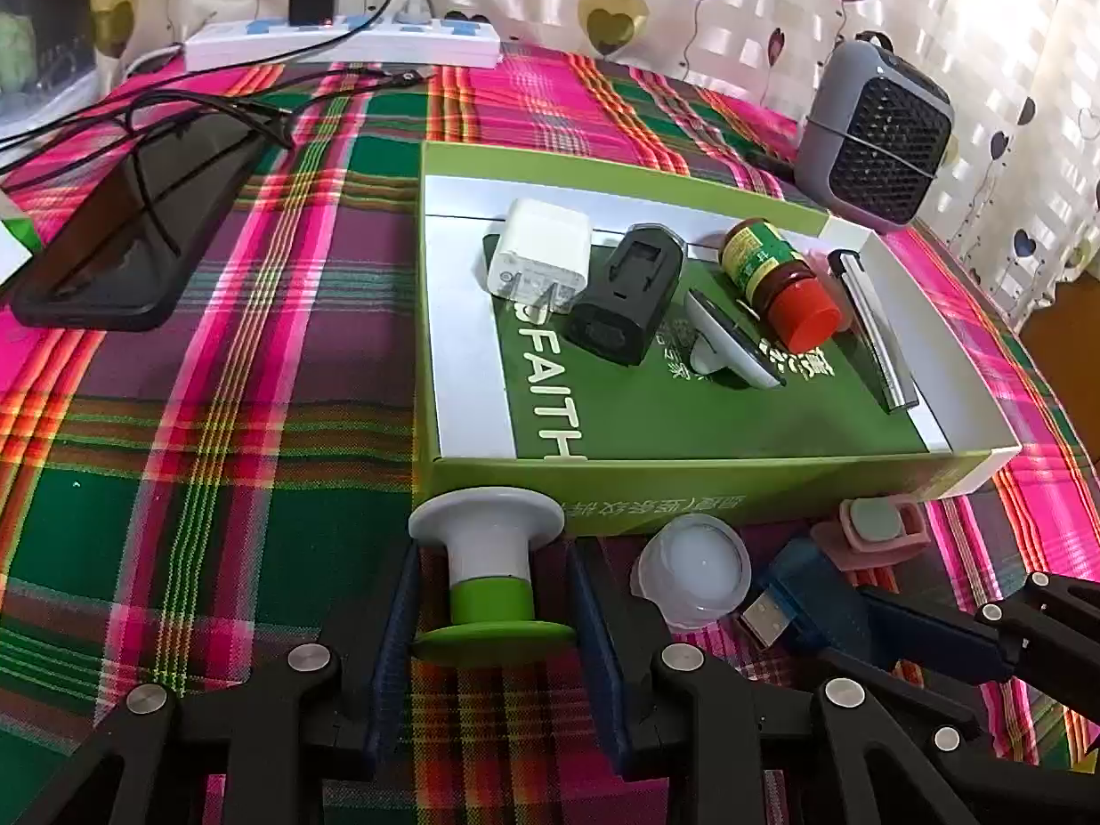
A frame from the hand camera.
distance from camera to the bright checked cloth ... 12 centimeters.
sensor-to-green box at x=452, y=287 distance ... 19 centimeters.
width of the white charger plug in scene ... 3 centimeters.
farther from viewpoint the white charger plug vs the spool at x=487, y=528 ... The white charger plug.
